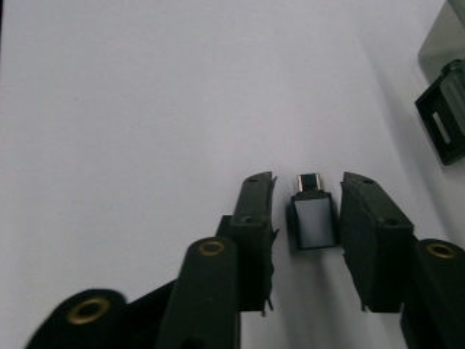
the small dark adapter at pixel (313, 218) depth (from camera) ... 10.5 centimetres
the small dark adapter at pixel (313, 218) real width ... 1.4 centimetres
